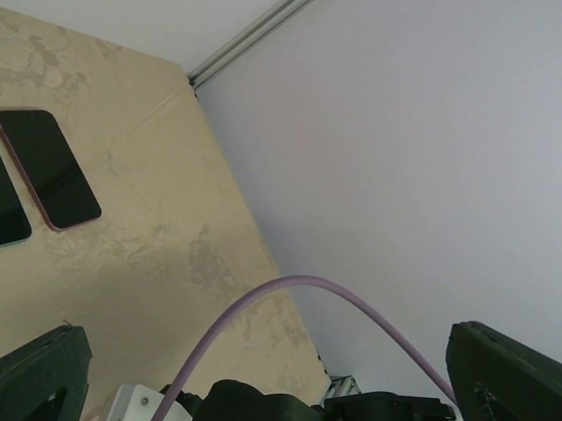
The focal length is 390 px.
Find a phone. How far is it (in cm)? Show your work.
Location: (31, 134)
Endpoints: (19, 110), (78, 224)
Apparent size = sqrt((78 - 19)^2 + (224 - 110)^2) = 128 px
Actual size ≈ 14.6 cm
Depth = focal length * actual size / apparent size = 390 * 14.6 / 128 = 44.5 cm
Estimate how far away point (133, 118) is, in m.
0.617
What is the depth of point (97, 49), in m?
0.617
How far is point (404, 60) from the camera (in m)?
0.696
